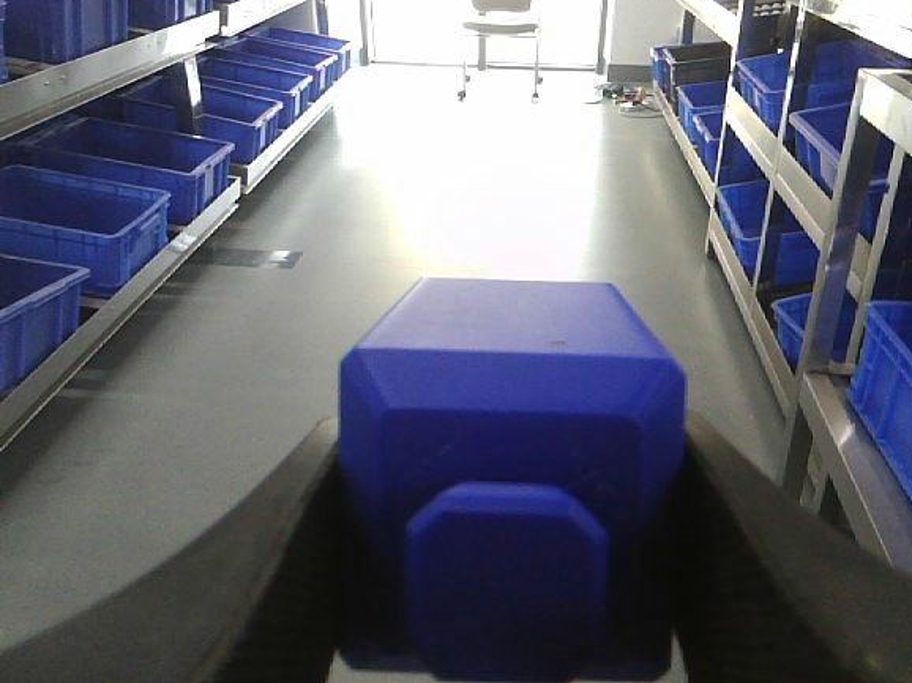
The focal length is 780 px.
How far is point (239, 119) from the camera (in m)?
3.057
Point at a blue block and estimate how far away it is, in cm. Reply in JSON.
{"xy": [507, 557], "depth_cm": 8.7}
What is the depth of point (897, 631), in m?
0.065
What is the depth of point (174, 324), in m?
2.185
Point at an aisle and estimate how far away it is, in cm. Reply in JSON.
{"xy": [415, 185], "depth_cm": 331.9}
